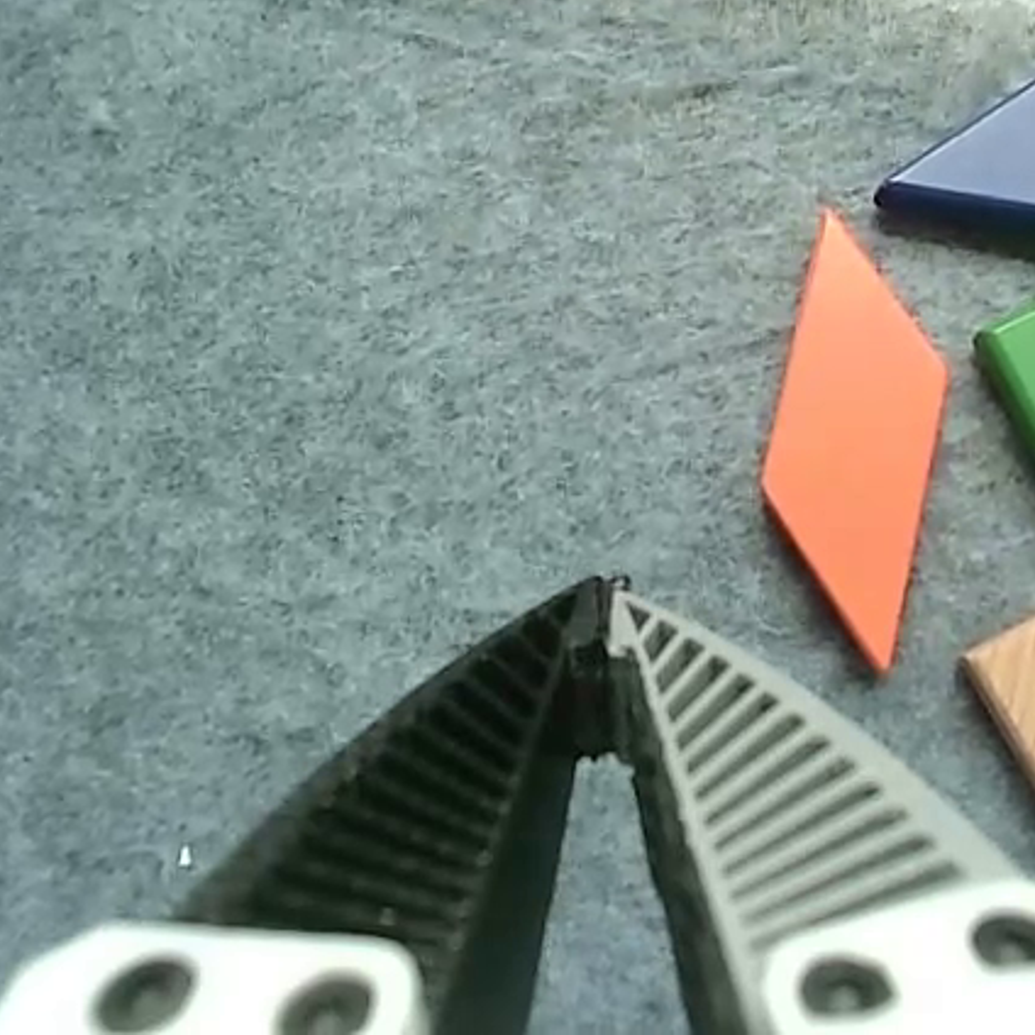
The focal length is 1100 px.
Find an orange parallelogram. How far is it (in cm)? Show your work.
Location: (860, 401)
Edges: (774, 425), (932, 457)
Size in the image = √((932 − 774)² + (457 − 425)²) = 161 px
Real size ≈ 2.5 cm
Depth = focal length × real size ÷ size in the image = 1100 × 2.5 ÷ 161 = 17.1 cm
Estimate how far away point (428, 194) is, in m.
0.198
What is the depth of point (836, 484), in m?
0.172
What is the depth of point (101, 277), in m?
0.200
